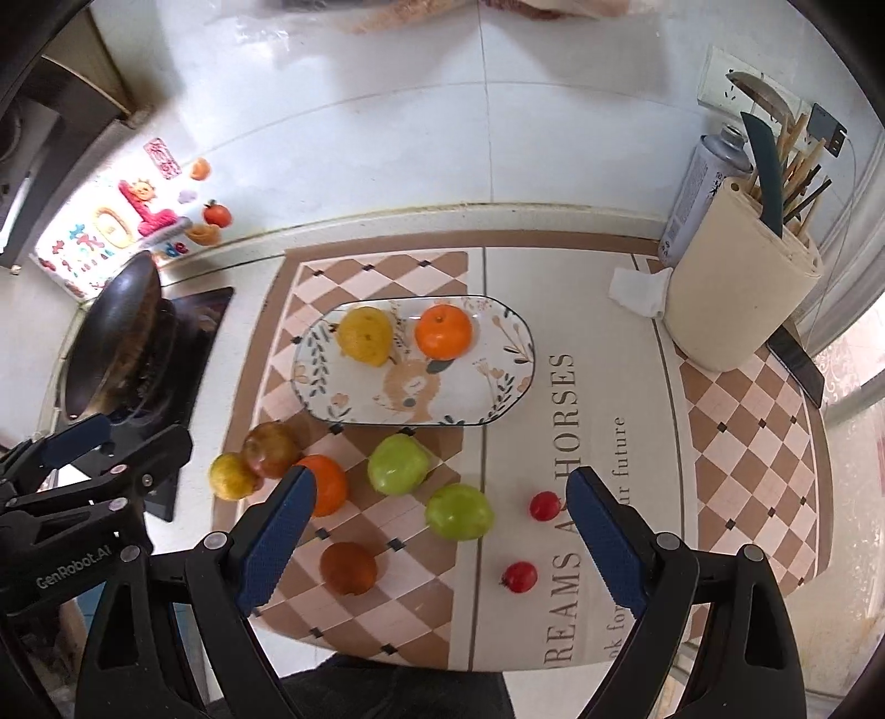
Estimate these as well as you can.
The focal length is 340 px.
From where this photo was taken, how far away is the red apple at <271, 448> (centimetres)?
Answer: 31.9 cm
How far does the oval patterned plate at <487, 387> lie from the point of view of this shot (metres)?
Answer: 0.363 m
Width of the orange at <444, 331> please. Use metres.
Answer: 0.062 m
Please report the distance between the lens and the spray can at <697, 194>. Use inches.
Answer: 11.2 in
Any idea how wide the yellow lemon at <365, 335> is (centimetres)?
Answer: 6.2 cm
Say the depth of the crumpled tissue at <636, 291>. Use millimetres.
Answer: 387 mm
